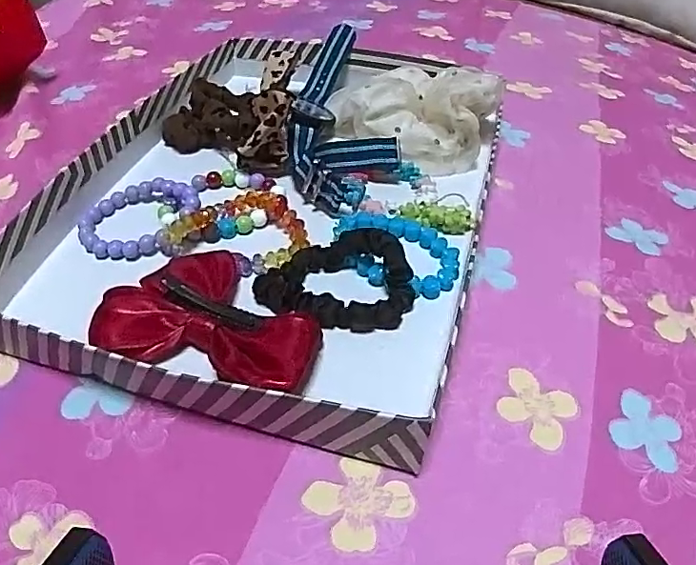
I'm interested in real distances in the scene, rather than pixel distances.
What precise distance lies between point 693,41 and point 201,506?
1048mm

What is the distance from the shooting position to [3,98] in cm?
45.5

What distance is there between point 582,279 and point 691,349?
0.071 m

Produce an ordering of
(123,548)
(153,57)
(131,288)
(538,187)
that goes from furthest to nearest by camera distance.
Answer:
(153,57) → (538,187) → (131,288) → (123,548)

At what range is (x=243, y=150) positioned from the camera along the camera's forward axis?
32.8 centimetres

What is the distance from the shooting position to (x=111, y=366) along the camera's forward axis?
0.220 m

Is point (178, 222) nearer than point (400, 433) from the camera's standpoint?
No

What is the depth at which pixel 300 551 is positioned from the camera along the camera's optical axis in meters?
0.189

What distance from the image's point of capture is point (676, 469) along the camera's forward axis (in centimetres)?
21.6

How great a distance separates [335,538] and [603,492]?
0.109 meters

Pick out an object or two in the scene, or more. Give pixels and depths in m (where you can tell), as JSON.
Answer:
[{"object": "blue striped bow", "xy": [370, 154], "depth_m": 0.345}, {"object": "blue bead bracelet", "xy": [424, 243]}, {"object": "black scrunchie", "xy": [339, 284], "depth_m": 0.286}, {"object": "red bow clip", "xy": [211, 326], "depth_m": 0.243}, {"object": "shallow striped box", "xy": [211, 398], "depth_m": 0.215}, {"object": "cream scrunchie", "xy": [424, 114], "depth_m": 0.372}]

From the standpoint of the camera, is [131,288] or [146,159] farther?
[146,159]

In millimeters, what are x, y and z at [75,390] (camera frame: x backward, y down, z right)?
(-236, 44, -120)

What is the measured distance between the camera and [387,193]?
0.346m

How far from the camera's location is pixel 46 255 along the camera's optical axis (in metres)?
0.295

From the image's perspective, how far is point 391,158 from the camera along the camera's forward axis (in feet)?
1.132

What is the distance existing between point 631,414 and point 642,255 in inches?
5.00

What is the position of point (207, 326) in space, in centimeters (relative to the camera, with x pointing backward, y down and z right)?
(-24.4, 1.8, -5.9)
